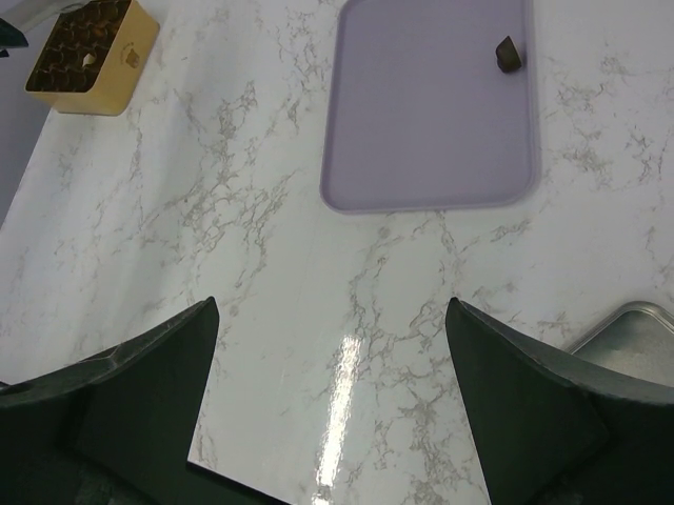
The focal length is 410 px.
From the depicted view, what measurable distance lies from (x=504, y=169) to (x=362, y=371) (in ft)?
0.799

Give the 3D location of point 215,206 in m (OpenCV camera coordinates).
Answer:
(-0.155, -0.061, 0.531)

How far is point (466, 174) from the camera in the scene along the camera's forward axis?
418 millimetres

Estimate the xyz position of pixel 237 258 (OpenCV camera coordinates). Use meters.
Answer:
(-0.118, 0.006, 0.495)

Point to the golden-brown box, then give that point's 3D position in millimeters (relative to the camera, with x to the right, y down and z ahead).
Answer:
[93,68], at (-381, -291, 640)

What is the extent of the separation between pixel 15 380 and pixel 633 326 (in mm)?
746

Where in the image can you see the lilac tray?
[421,126]

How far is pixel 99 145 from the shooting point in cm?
65.5

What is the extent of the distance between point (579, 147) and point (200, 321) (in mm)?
396

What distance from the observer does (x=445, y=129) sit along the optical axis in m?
0.440

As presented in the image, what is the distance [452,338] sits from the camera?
0.463 feet

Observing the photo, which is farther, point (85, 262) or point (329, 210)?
point (85, 262)

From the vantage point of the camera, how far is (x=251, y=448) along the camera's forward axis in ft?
1.387

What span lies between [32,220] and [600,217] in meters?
0.793

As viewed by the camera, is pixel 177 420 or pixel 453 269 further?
pixel 453 269

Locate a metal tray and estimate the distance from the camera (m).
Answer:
[632,331], 0.328 m

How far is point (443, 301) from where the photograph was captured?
0.394 meters

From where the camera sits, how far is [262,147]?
1.736 ft

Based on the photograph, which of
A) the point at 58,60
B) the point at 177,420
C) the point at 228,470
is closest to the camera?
the point at 177,420

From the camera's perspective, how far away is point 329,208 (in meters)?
0.468
